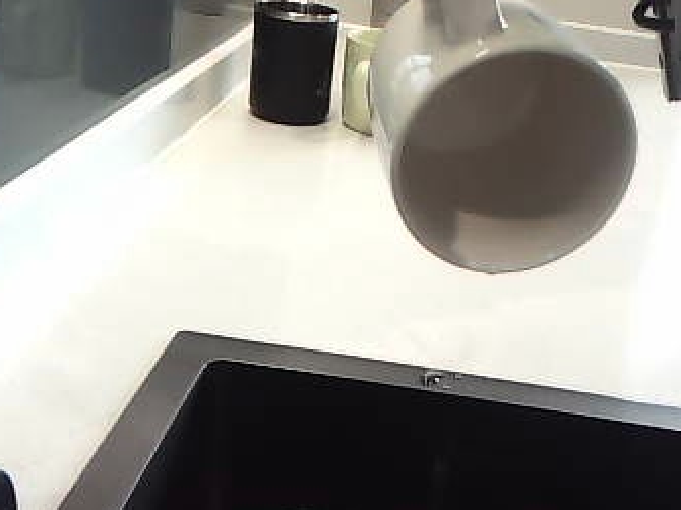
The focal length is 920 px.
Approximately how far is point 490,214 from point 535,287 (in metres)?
0.311

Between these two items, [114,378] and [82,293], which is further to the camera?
[82,293]

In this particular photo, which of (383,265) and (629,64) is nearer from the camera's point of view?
(383,265)

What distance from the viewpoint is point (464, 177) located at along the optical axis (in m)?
0.346

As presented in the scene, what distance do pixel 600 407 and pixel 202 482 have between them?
0.213 m

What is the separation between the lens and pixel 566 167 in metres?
0.336

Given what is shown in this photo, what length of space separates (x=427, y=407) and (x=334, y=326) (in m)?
0.097

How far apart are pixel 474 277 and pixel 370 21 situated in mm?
796

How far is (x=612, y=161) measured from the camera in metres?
0.324

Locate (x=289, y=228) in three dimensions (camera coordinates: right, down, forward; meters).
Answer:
(-0.038, -0.020, 0.694)

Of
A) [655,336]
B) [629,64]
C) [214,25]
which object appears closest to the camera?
[655,336]

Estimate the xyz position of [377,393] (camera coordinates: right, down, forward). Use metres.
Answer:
(0.020, 0.073, 0.492)

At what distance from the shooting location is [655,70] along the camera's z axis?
4.397 ft

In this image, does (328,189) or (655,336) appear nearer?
(655,336)

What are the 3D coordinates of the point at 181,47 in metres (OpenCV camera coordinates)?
(-0.146, -0.192, 0.855)

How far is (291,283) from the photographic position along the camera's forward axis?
61.2 cm

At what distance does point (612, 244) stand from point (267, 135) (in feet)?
1.152

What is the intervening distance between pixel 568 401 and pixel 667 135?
66.9 centimetres

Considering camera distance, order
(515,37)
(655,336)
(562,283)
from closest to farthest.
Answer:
(515,37) → (655,336) → (562,283)

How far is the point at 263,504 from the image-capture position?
0.521 meters

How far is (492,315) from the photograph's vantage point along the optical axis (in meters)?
0.594

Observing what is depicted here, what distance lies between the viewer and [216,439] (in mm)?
505

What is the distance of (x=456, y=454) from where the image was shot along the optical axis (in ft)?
1.624
